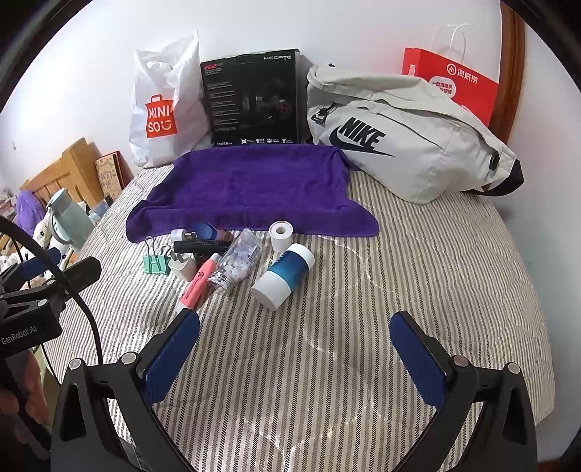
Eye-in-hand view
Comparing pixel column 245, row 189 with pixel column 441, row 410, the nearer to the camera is pixel column 441, row 410.
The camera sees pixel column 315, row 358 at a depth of 20.2 centimeters.
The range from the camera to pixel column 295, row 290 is 25.6 centimeters.
